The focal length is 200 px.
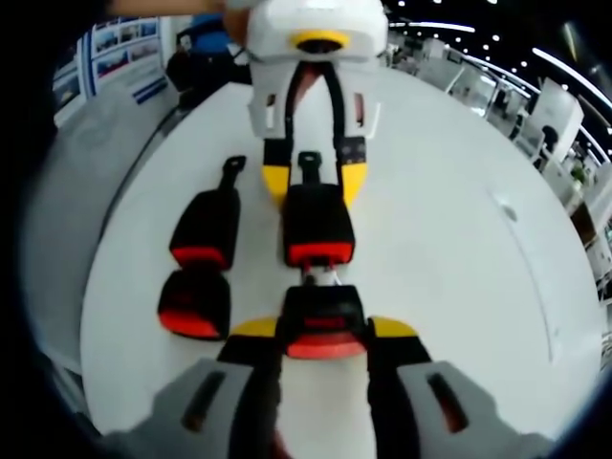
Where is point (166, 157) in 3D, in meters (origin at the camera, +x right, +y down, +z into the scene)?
(-0.249, -0.125, 0.257)

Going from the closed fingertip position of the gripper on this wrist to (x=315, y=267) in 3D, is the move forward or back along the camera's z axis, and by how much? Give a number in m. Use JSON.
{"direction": "forward", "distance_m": 0.023}

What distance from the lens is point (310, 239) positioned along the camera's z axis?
5.46 inches

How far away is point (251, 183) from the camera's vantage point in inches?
8.58

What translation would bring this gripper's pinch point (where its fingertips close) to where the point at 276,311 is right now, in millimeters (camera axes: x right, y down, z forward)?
(-32, -3, 14)

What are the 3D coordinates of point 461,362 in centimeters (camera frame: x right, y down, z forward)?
(12.6, 11.3, 11.1)

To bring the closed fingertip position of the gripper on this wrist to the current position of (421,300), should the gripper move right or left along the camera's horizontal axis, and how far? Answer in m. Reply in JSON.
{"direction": "right", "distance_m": 0.086}

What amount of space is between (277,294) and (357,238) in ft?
0.279

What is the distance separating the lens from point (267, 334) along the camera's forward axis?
86mm

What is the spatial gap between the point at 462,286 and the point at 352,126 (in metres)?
0.177

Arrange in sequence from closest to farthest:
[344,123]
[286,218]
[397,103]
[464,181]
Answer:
[344,123], [286,218], [464,181], [397,103]

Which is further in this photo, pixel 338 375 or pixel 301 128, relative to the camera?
pixel 301 128

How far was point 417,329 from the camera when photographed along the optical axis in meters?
0.133

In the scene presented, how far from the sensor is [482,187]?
0.838 ft

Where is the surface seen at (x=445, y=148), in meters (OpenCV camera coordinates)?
(0.258, -0.164, 0.314)

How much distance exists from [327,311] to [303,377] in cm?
5.5

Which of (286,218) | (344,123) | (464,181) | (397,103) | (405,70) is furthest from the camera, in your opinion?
(405,70)

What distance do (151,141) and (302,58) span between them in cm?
36.9

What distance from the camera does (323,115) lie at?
346mm

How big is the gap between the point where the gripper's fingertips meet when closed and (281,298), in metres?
0.037

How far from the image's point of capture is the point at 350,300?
0.386ft

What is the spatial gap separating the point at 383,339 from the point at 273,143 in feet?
0.478

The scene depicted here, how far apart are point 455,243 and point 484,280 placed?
0.056 metres

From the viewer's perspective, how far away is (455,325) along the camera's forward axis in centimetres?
13.2

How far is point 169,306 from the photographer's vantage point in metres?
0.104

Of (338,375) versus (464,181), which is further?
(464,181)

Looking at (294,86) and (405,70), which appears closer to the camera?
(294,86)
